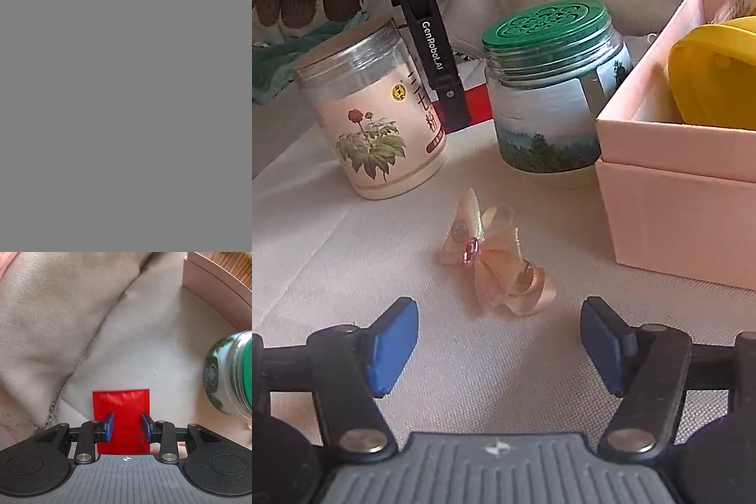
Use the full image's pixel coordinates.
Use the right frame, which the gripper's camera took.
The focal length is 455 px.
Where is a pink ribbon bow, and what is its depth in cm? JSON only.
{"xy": [495, 262], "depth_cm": 18.7}
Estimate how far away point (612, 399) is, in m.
0.137
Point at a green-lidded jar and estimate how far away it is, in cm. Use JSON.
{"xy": [553, 91], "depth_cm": 19.9}
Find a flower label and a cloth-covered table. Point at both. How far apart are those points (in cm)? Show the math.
Flower label: pixel (373, 115), depth ≈ 25.5 cm
Cloth-covered table: pixel (297, 252), depth ≈ 27.4 cm
Gap in the image plane ≈ 10.1 cm
Depth gap = 27.4 - 25.5 = 1.9 cm
Total distance = √(gap in the image plane² + depth gap²) = √(10.1² + 1.9²) = 10.3 cm
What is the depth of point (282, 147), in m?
0.711
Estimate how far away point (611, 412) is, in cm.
13.3
